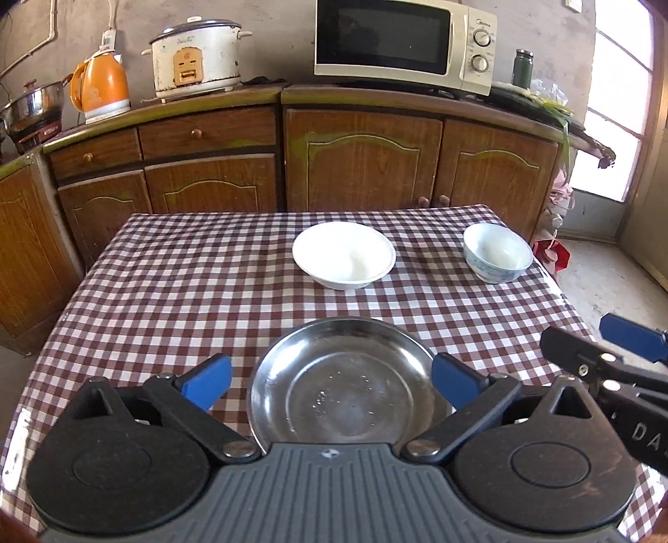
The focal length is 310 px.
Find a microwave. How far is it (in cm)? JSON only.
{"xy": [403, 40], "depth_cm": 57.1}
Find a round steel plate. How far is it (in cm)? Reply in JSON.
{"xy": [346, 384], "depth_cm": 34.7}
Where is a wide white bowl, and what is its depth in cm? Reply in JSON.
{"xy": [344, 255], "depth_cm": 51.4}
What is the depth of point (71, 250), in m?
0.82
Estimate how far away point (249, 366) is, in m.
0.36
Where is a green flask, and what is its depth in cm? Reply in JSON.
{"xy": [522, 69], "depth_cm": 69.1}
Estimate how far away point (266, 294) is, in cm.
46.2
